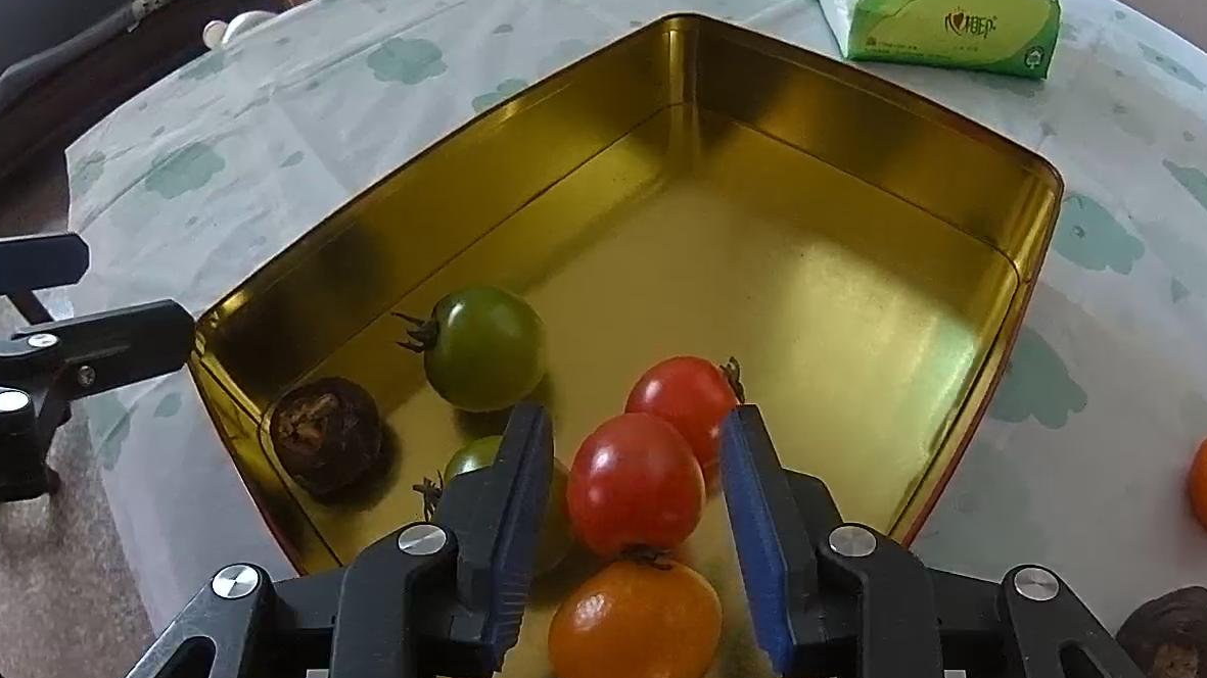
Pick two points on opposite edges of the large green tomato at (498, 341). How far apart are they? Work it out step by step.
Real span: about 3.6 cm
Edge pixels: (425, 372), (540, 324)
Span in the image = sqrt((540 - 425)^2 + (372 - 324)^2) = 125 px
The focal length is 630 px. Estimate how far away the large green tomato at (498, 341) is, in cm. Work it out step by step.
Distance from the camera = focal length * real span / span in the image = 630 * 3.6 / 125 = 18.1 cm
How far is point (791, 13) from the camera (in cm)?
36.4
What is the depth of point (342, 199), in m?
0.26
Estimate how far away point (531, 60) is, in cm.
33.4
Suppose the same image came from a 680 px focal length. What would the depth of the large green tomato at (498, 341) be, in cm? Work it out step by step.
Distance from the camera = focal length * real span / span in the image = 680 * 3.6 / 125 = 19.6 cm
